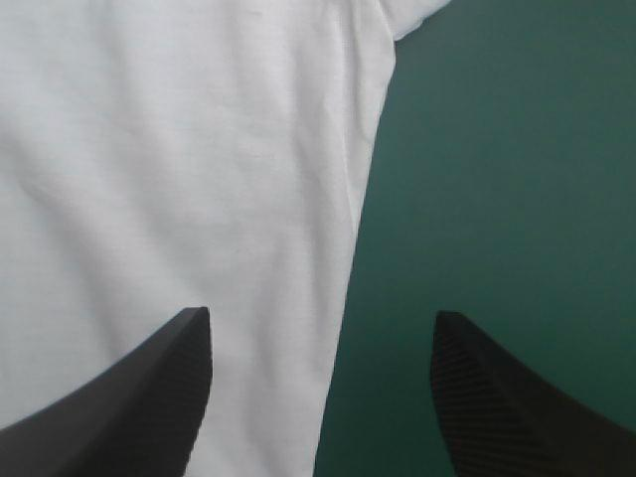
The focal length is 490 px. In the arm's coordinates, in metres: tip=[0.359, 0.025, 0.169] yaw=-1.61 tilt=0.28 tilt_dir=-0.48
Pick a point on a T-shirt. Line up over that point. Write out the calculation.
T-shirt: pixel (186, 139)
Where the gripper would land: (294, 269)
Error right in the picture ≈ -0.044 m
Error up in the picture ≈ 0.052 m
Picture right, in the arm's axes = (cos(yaw), sin(yaw)) = (cos(-1.61), sin(-1.61)) = (-0.039, -0.999)
Picture up, in the arm's axes = (-sin(yaw), cos(yaw)) = (0.999, -0.039)
Move = error right · picture right + error up · picture up = -0.044 · (-0.039, -0.999) + 0.052 · (0.999, -0.039) = (0.054, 0.042) m
New position = tip + move = (0.359, 0.025) + (0.054, 0.042) = (0.413, 0.067) m
Length of the move = √(0.054² + 0.042²) = 0.068 m
Already lined up (within 0.02 m)? 0.068 ≥ 0.02, so no
